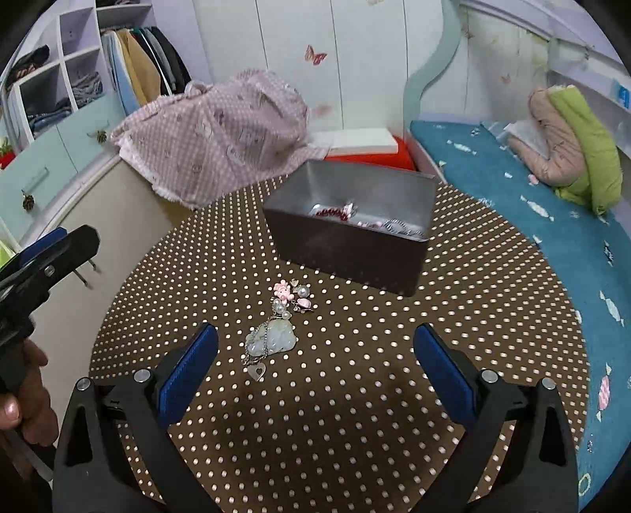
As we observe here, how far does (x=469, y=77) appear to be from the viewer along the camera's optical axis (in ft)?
3.04

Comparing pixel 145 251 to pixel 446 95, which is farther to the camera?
pixel 446 95

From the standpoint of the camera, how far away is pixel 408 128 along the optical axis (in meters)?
1.24

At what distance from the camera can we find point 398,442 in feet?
0.40

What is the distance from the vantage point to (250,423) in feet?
0.47

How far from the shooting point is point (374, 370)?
6.41 inches

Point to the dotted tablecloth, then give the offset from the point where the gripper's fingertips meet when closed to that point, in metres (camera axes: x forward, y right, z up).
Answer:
(355, 414), offset (0.013, 0.027, -0.073)

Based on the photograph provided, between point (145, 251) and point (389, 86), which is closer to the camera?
point (145, 251)

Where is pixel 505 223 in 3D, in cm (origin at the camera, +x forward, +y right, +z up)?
(23.8, 24.2, 4.4)

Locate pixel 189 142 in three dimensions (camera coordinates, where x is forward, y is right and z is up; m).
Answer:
(0.674, -0.422, 0.385)

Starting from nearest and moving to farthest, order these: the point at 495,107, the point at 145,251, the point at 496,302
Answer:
the point at 496,302 → the point at 145,251 → the point at 495,107

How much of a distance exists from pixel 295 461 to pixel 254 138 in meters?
0.96

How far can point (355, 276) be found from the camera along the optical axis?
21.3 centimetres

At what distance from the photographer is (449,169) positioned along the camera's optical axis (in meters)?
0.83

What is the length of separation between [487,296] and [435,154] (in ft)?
3.24

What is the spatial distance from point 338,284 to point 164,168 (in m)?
0.87

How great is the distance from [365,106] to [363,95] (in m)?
0.07

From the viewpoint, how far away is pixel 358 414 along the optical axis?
14.2 cm
